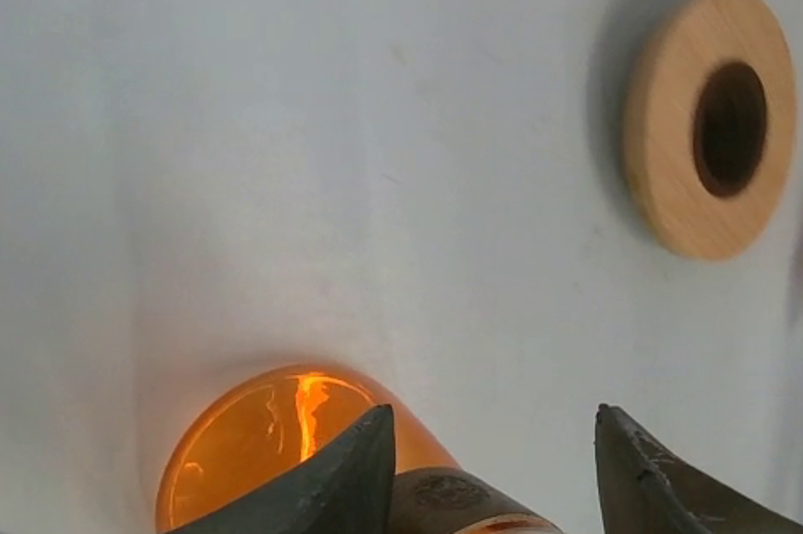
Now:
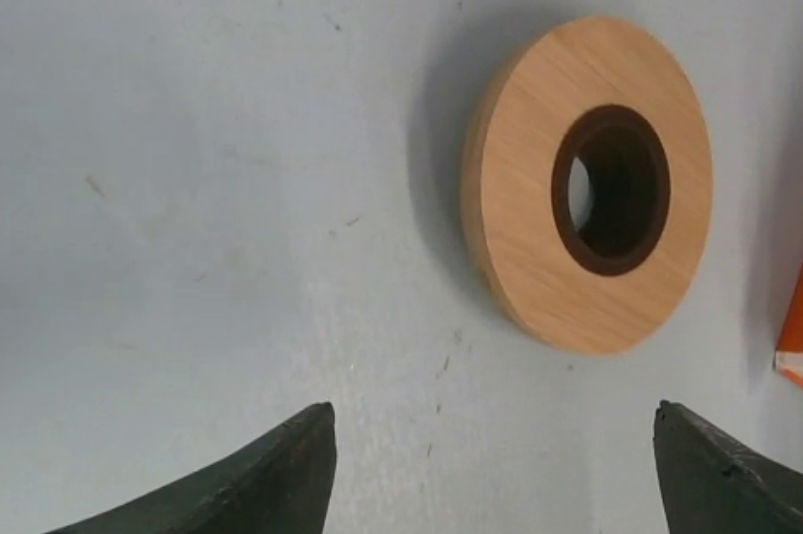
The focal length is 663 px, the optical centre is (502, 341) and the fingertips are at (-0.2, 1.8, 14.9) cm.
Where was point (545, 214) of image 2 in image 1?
[685, 136]
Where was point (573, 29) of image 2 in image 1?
out of view
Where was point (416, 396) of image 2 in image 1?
[563, 273]
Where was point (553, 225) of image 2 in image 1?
[690, 146]
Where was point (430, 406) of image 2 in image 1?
[571, 282]
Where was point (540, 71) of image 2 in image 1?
[697, 22]
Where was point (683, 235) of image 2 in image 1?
[769, 176]
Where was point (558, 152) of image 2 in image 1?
[701, 90]
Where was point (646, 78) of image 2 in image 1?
[762, 41]
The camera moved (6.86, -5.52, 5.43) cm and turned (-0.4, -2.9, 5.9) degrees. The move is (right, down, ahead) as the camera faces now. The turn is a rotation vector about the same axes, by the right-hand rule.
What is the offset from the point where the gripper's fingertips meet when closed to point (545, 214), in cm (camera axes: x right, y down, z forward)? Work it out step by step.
In image 1: (685, 136)
Lens distortion: small
Corrected for the turn = (685, 136) rotated by (0.4, 2.9, -5.9) degrees = (699, 108)
Shift in x = 699 - 545 = 154 px
Pixels from centre = 699 - 502 = 197 px
Depth = (focal length * move right - pixels from centre * move ahead) / shift = (663 * 6.86 - 197 * 5.43) / 154 = (4548.18 - 1069.71) / 154 = 3478.47 / 154 = 22.6 cm
Right of the camera = (x - centre x) * depth / focal length = (545 - 502) * 22.6 / 663 = 1.5 cm
Down from the camera = (y - centre y) * depth / focal length = (214 - 341) * 22.6 / 663 = -4.3 cm
From the fingertips = (right, down, depth) - fingertips = (1.5, -4.3, 22.6) - (-0.2, 1.8, 14.9) = (1.7, -6.1, 7.7) cm
Between the fingers? no
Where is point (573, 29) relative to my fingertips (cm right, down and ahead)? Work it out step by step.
In image 1: out of view, so can't triangulate
Depth: about 21.9 cm
Right of the camera = (x - centre x) * depth / focal length = (573 - 502) * 21.9 / 663 = 2.3 cm
Down from the camera = (y - centre y) * depth / focal length = (29 - 341) * 21.9 / 663 = -10.3 cm
From the fingertips = (right, down, depth) - fingertips = (2.3, -10.3, 21.9) - (-0.2, 1.8, 14.9) = (2.5, -12.1, 7.0) cm
Between the fingers? no
